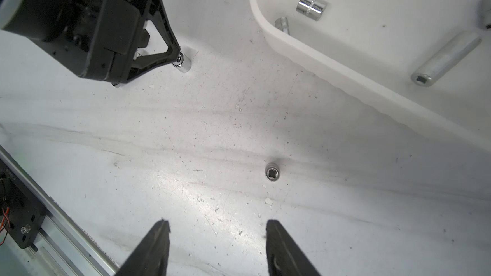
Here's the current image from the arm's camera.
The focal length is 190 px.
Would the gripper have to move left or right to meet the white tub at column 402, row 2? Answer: right
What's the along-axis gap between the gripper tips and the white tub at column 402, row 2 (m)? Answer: 0.155 metres
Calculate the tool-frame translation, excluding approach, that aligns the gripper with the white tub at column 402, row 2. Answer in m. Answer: right 0.181 metres, up 0.105 metres
